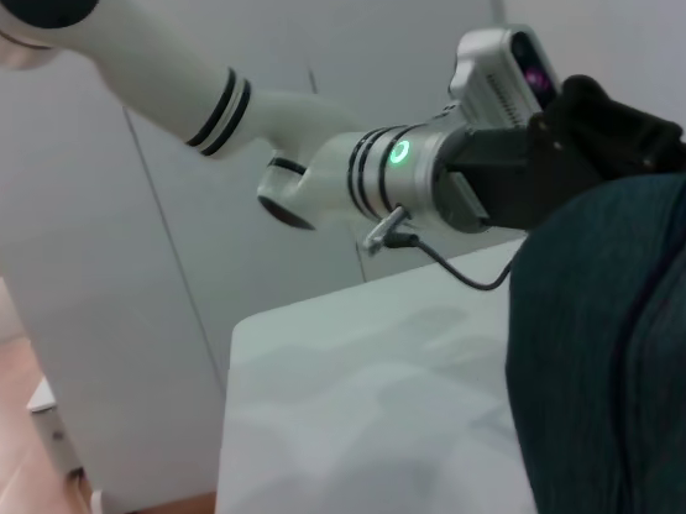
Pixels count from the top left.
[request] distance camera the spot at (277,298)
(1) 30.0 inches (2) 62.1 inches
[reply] 2
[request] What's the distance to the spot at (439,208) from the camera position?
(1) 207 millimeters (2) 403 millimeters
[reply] 2
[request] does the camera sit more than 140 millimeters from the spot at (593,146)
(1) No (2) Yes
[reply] 2
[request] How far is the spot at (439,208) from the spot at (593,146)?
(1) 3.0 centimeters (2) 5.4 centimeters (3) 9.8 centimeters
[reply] 3
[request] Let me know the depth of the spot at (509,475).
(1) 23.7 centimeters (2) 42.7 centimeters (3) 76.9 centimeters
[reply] 2
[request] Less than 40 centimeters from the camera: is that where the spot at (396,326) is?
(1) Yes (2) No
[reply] 2
